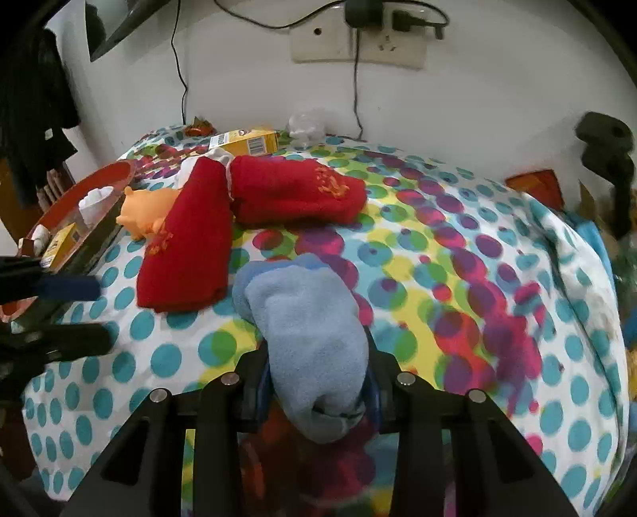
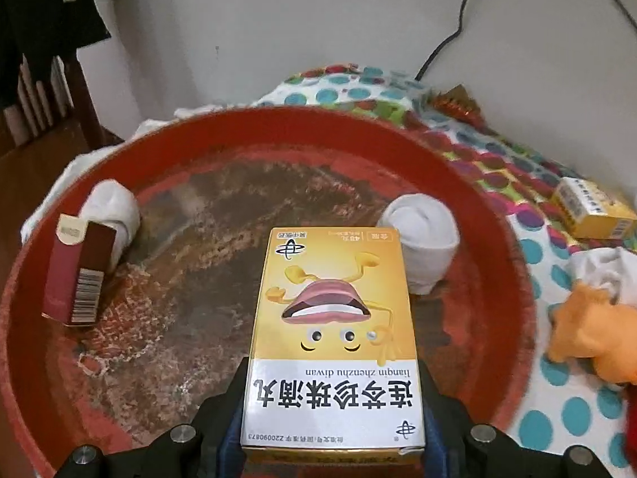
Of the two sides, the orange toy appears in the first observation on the left.
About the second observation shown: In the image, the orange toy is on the right.
